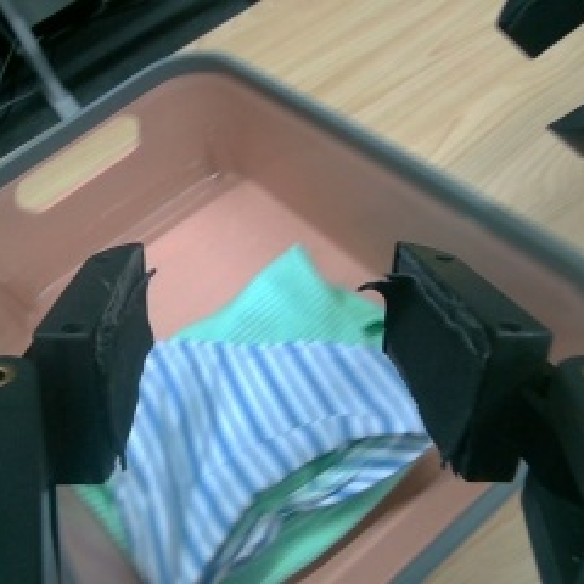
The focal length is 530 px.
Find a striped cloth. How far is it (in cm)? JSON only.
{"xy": [251, 407], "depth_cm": 23.7}
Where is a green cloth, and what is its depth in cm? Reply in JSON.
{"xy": [290, 307], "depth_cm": 25.7}
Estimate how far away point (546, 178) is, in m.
0.300
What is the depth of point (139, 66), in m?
1.736
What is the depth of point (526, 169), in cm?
30.8
